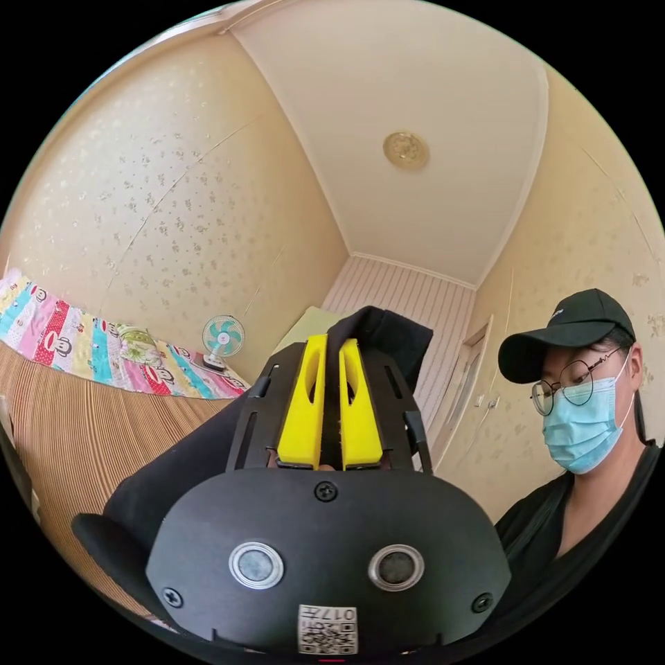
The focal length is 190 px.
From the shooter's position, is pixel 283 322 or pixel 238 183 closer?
pixel 238 183

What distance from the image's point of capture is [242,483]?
0.045m

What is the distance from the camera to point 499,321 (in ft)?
4.483

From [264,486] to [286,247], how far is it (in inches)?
89.25

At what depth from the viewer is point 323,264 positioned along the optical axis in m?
2.634

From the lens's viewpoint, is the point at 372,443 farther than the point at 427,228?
No

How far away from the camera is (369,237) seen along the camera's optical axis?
8.409 feet

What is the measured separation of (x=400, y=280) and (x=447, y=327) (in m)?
0.946

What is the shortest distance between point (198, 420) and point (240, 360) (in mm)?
1334

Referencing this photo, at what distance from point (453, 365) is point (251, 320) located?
2408 millimetres

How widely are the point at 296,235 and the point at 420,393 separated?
2.352 m

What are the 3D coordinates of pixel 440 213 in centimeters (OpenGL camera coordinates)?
(110.9, 133.7, -166.2)

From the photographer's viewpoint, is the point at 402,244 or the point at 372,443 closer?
the point at 372,443

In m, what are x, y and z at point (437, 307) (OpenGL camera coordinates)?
(1.365, 0.420, -2.423)

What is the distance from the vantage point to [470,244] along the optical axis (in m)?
1.827

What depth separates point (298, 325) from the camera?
8.267ft

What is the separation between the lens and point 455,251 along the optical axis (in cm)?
204.3

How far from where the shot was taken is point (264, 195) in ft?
4.852

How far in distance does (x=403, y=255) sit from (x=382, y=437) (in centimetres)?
300.3

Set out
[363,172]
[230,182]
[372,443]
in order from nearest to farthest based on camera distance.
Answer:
[372,443], [230,182], [363,172]

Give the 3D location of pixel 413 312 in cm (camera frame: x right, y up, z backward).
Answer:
(103.7, 36.1, -248.6)

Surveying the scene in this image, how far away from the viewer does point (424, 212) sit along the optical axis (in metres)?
1.745

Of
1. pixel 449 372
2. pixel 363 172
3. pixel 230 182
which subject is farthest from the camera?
pixel 449 372
